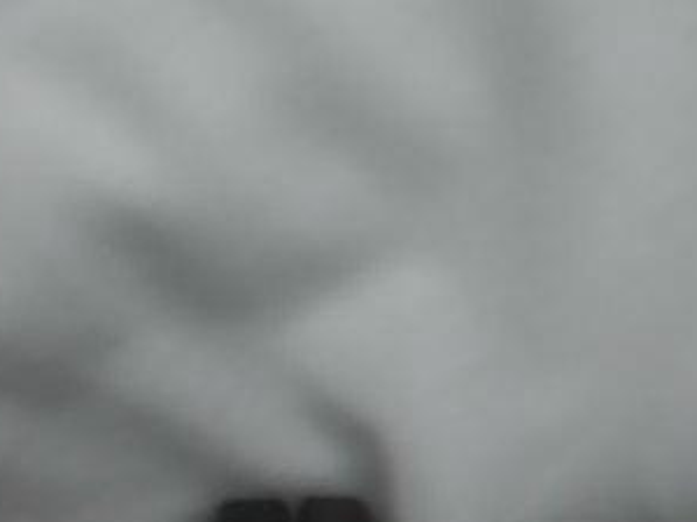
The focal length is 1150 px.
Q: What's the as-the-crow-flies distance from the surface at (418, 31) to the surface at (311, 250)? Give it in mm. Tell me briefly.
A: roughly 23 millimeters
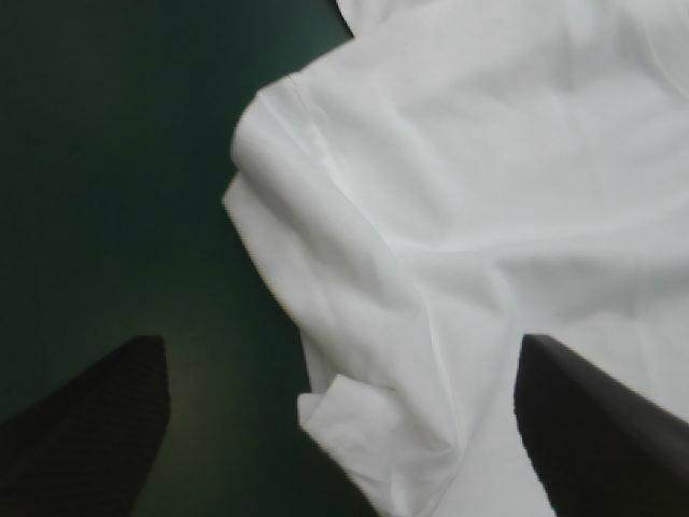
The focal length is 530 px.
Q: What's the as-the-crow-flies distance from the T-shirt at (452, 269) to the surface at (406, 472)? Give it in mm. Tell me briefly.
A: roughly 94 millimeters
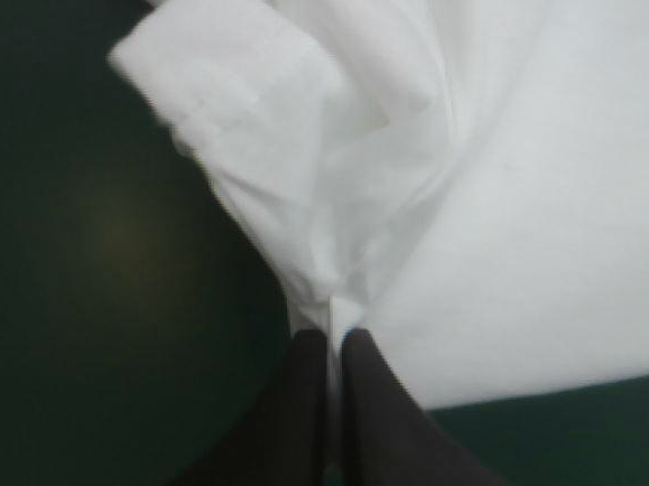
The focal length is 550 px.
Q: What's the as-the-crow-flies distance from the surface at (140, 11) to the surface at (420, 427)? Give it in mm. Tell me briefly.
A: roughly 152 millimeters
